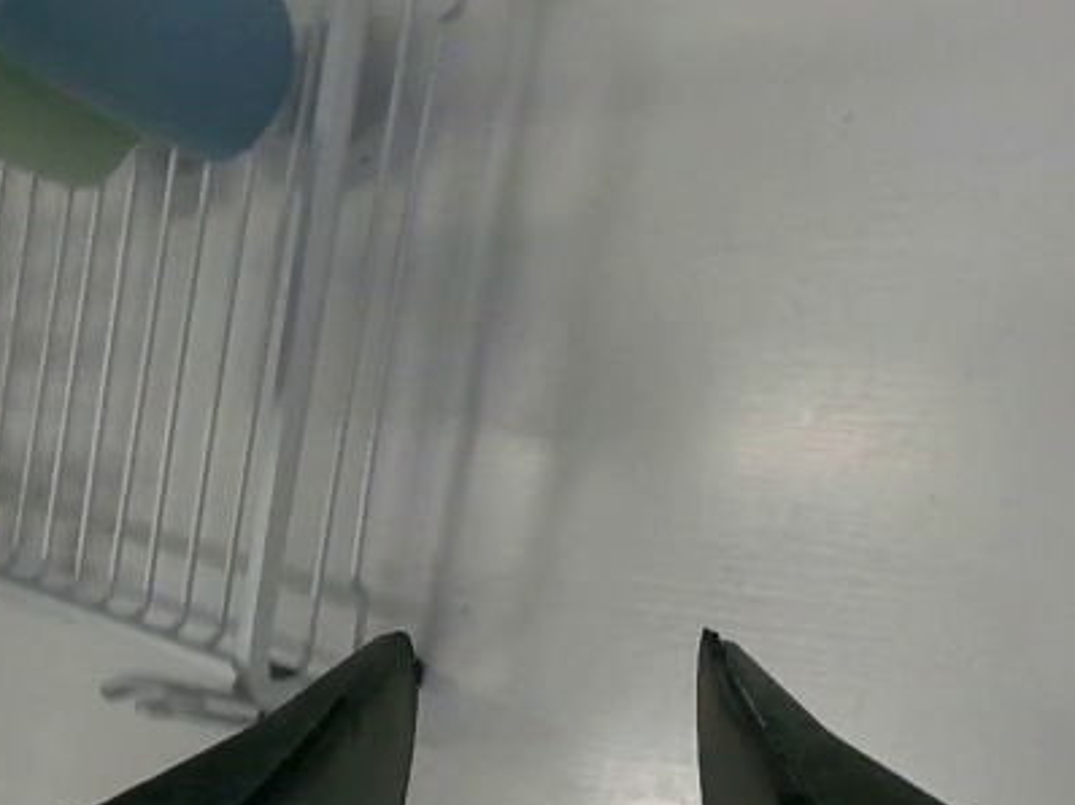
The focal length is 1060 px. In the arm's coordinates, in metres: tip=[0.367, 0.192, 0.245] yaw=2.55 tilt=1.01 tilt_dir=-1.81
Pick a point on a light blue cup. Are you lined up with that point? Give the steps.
Light blue cup: pixel (114, 9)
Where the gripper would land, going straight down: (917, 611)
Offset right in the image ≈ -0.236 m
Offset up in the image ≈ 0.206 m
Image right, in the arm's axes = (cos(yaw), sin(yaw)) = (cos(2.55), sin(2.55)) = (-0.830, 0.558)
Image up, in the arm's axes = (-sin(yaw), cos(yaw)) = (-0.558, -0.830)
Move = offset right · image right + offset up · image up = -0.236 · (-0.830, 0.558) + 0.206 · (-0.558, -0.830) = (0.081, -0.303) m
Goal = tip + move = (0.367, 0.192) + (0.081, -0.303) = (0.448, -0.111) m
Length of the move = √(0.081² + (-0.303)²) = 0.314 m
Lined up (within 0.02 m)? 0.314 ≥ 0.02, so no
